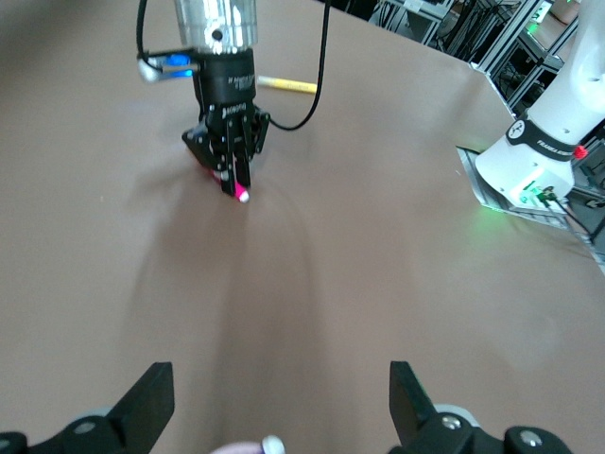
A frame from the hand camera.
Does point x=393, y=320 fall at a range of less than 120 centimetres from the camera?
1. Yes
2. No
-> 1
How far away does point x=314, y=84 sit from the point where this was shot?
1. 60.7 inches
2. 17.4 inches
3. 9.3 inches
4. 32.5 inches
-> 4
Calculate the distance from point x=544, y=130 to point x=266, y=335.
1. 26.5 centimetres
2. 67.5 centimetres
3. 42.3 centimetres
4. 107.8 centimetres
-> 2
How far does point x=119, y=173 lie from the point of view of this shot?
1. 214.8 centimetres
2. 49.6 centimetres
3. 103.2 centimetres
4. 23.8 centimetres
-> 2
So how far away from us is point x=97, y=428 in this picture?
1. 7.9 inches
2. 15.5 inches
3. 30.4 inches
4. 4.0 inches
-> 4
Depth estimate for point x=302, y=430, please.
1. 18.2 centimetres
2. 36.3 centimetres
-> 2
